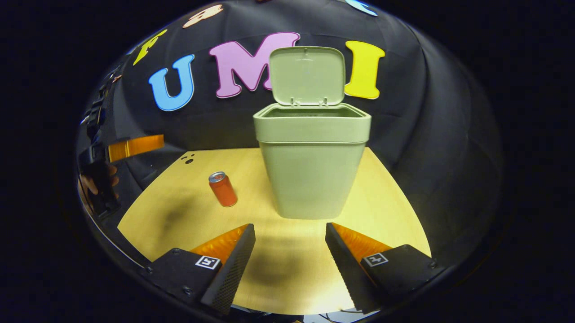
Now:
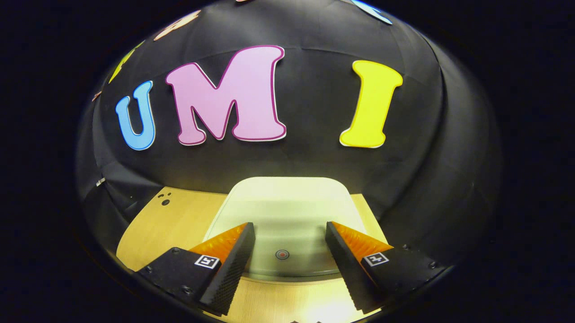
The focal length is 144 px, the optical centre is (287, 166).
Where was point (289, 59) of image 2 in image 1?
[302, 41]
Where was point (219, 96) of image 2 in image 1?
[255, 61]
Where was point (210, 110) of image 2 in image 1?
[247, 71]
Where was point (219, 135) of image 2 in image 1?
[252, 87]
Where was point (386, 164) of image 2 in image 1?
[384, 117]
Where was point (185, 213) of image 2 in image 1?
[210, 166]
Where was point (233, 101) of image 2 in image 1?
[266, 64]
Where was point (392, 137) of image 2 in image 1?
[386, 94]
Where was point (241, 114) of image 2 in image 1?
[271, 72]
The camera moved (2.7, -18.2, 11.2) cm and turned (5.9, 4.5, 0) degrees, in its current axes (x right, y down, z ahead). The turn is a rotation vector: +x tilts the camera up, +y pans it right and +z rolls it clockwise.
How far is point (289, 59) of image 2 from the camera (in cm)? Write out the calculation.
Match in image 1: (302, 41)
Lens distortion: too large to triangulate
Depth ≈ 24.5 cm
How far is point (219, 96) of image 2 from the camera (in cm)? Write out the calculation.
Match in image 1: (255, 61)
Lens distortion: too large to triangulate
Depth ≈ 29.8 cm
